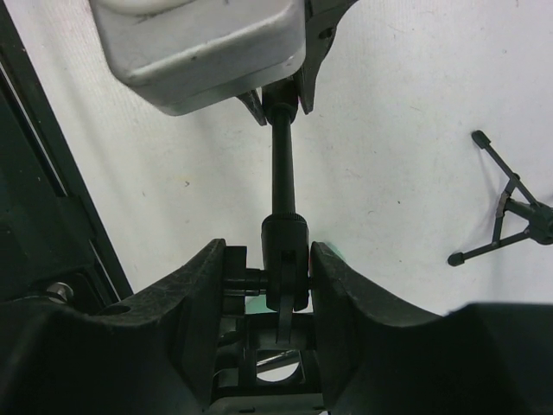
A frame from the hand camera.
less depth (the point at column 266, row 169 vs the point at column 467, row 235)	The point at column 266, row 169
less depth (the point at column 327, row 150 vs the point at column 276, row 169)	The point at column 276, row 169
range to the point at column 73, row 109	34.0 centimetres
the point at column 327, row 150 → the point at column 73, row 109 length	27.1 centimetres
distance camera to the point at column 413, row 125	39.1 centimetres
